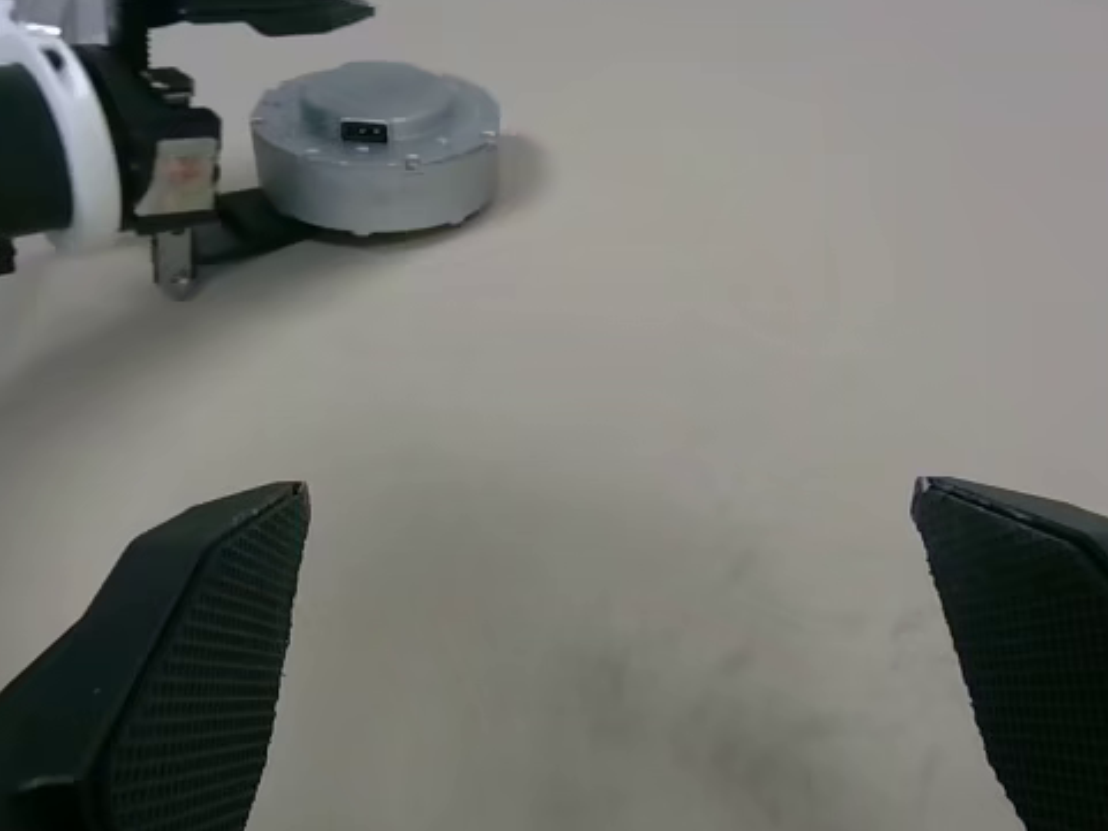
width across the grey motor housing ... 3.2 inches
